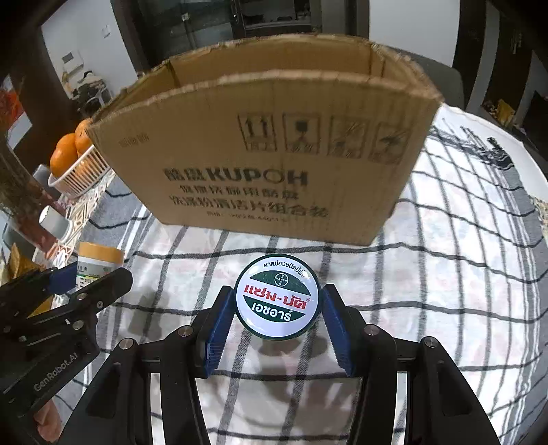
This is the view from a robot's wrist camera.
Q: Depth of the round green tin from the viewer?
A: about 0.108 meters
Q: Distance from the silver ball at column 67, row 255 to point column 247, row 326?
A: not visible
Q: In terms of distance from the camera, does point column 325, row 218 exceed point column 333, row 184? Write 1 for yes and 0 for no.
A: 1
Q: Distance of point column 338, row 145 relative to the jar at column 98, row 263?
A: about 0.159 meters
